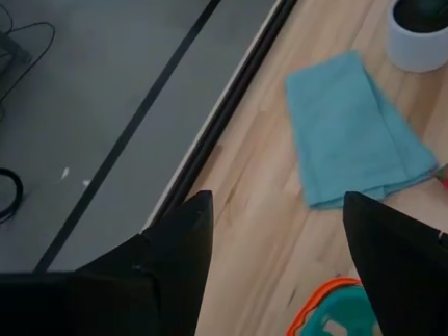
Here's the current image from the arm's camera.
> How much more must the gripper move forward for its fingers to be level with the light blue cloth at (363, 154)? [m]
Approx. 0.319 m
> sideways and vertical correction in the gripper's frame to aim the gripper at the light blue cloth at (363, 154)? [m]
0.140 m to the right / 0.099 m down
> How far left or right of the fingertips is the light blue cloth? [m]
0.140 m to the right
